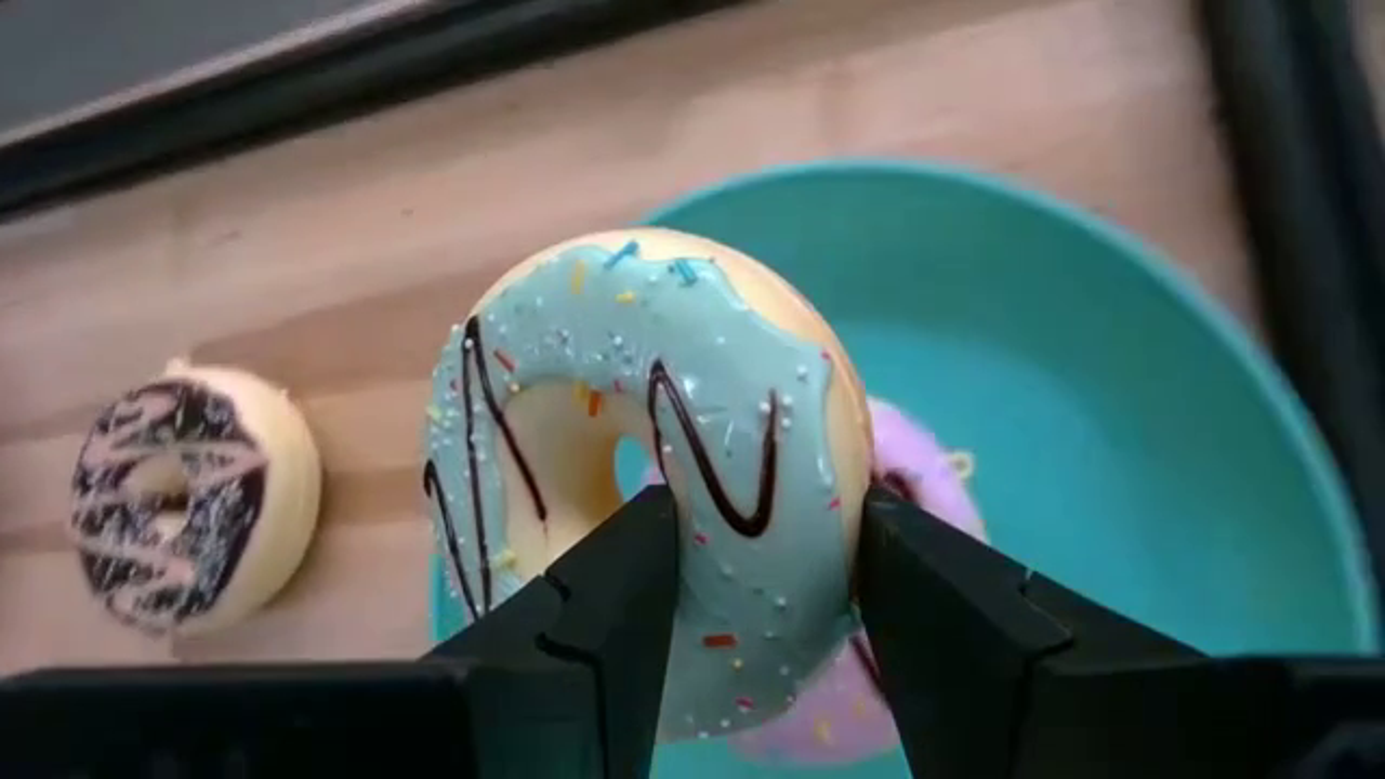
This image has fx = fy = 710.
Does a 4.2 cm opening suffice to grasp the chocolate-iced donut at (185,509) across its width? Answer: nope
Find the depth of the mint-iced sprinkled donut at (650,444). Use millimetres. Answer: 104 mm.
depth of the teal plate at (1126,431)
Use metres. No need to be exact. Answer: About 0.16 m.
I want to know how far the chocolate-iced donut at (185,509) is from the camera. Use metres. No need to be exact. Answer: That's 0.21 m.
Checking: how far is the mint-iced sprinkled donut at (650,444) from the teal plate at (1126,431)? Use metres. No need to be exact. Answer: I'd say 0.11 m.
